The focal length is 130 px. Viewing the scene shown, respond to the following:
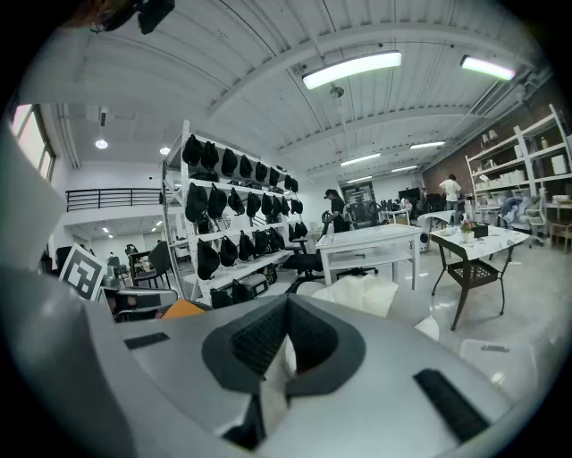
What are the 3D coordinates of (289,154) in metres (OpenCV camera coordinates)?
(0.003, -2.024, 3.338)

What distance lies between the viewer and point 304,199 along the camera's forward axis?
16.513ft

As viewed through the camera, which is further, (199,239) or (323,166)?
(323,166)

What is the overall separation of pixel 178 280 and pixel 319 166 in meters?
5.166

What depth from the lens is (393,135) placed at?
2.801 m

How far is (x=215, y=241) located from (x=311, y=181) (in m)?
4.642

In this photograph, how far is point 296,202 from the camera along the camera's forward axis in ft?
7.567

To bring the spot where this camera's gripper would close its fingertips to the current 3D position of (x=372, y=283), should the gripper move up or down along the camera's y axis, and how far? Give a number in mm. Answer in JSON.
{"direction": "down", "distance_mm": 326}

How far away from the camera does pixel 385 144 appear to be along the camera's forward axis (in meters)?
3.309

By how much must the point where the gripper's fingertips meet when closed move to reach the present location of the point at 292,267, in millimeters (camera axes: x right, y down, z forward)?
(57, 453, 1700)

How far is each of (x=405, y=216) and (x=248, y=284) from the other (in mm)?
5558

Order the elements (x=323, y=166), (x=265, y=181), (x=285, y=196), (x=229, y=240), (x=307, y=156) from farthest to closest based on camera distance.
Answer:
(x=323, y=166) > (x=307, y=156) > (x=285, y=196) > (x=265, y=181) > (x=229, y=240)

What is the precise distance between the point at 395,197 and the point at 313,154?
13.418 ft

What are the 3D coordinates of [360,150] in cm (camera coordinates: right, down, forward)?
(232.8, -258.1, 373.2)

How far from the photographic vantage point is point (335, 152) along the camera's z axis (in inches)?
147.80

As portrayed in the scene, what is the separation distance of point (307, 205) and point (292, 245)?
3331mm

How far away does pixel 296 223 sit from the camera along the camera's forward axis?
2283 mm

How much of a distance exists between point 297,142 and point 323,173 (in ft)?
7.480

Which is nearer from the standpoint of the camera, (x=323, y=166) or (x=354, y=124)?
(x=354, y=124)

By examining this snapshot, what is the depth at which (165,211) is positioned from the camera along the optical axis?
3.595 ft

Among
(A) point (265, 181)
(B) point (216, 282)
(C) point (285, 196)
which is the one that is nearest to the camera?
(B) point (216, 282)

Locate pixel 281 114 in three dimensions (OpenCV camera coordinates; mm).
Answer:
(-128, -2099, 2004)

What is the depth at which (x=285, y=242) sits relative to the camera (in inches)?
77.24

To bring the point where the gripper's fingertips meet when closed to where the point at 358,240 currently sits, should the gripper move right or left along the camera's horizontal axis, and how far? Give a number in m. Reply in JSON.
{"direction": "right", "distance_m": 0.509}

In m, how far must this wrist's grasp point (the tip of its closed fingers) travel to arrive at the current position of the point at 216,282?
1.041

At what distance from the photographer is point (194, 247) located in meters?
0.814

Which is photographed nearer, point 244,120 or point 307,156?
point 244,120
